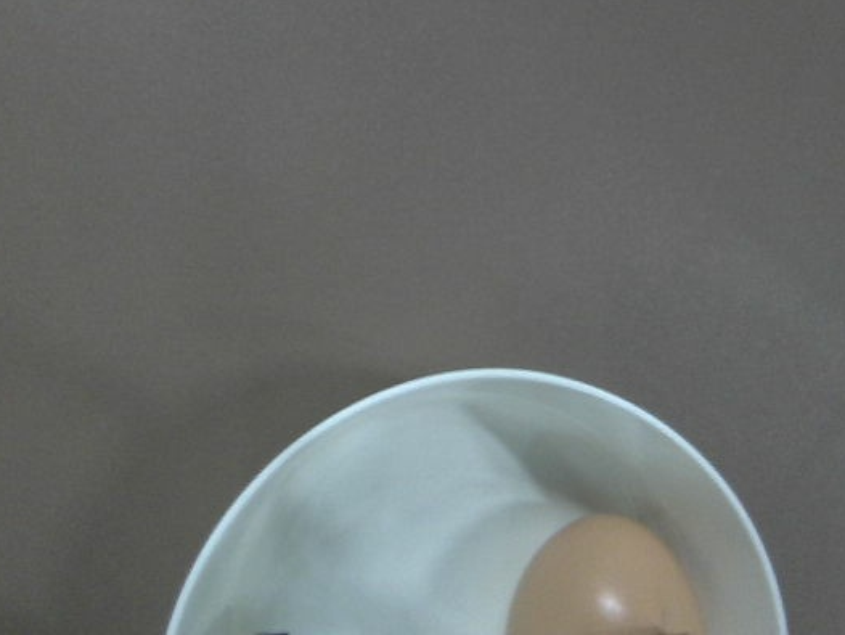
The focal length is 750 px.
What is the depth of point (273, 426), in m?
0.177
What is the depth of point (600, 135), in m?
0.195
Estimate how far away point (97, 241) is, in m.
0.173
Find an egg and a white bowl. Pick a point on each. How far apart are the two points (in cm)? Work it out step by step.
Egg: pixel (603, 577), depth ≈ 15.9 cm
White bowl: pixel (400, 521), depth ≈ 17.7 cm
Difference in the image plane ≈ 4.4 cm
Depth difference = 17.7 − 15.9 = 1.8 cm
Total distance = √(difference in the image plane² + depth difference²) = √(4.4² + 1.8²) = 4.8 cm
